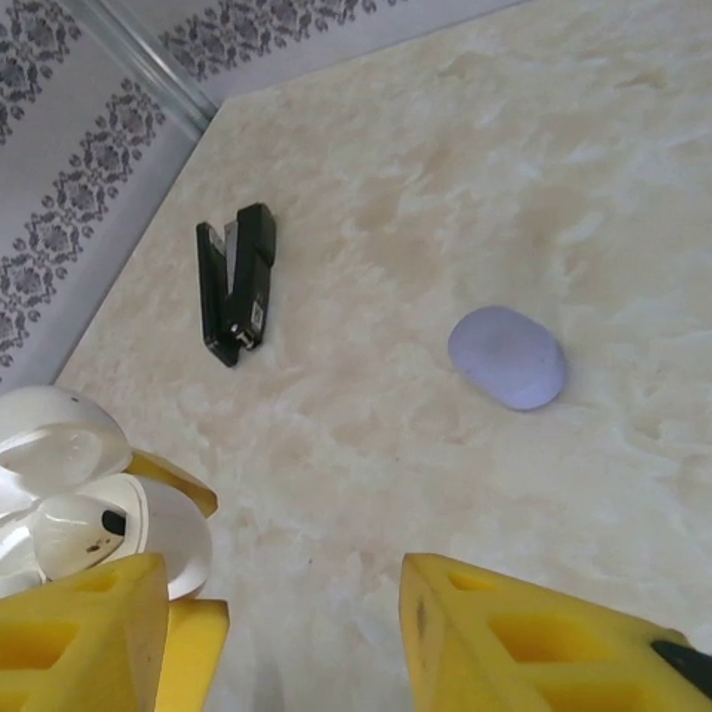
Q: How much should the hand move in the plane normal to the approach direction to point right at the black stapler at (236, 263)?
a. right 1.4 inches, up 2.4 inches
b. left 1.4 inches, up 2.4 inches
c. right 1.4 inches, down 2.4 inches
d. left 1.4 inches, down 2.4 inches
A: d
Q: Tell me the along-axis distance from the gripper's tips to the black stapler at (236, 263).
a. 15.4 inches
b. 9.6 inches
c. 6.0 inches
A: a
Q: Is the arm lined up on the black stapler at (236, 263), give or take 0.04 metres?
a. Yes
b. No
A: b
